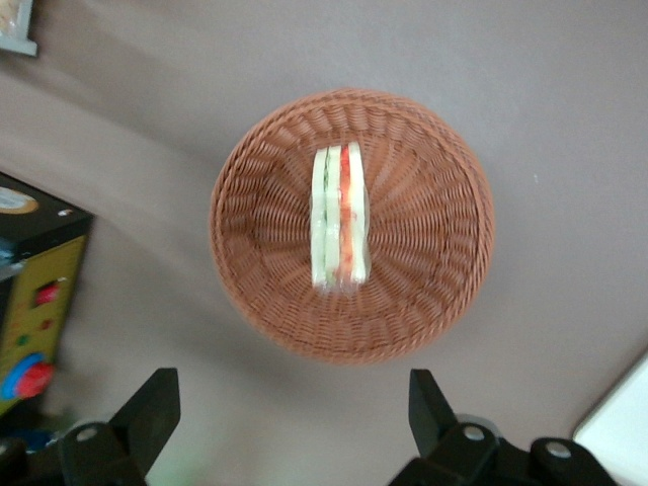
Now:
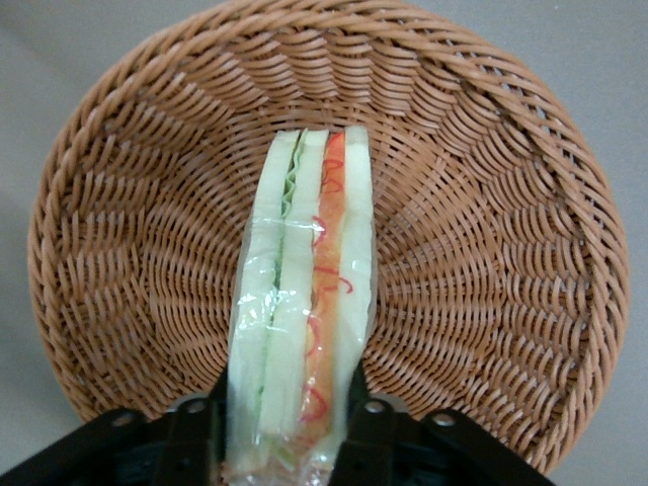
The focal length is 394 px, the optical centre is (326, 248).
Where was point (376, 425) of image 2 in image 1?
on the gripper
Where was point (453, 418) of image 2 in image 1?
on the gripper
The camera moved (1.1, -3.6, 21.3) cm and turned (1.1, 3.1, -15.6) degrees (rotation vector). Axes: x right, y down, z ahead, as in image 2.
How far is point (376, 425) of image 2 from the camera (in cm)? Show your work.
Match in image 1: it moves with the camera, so can't triangulate
Depth by eye ≈ 10.6 cm
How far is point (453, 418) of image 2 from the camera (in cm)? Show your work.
Match in image 1: it moves with the camera, so can't triangulate
Depth by eye ≈ 10.7 cm
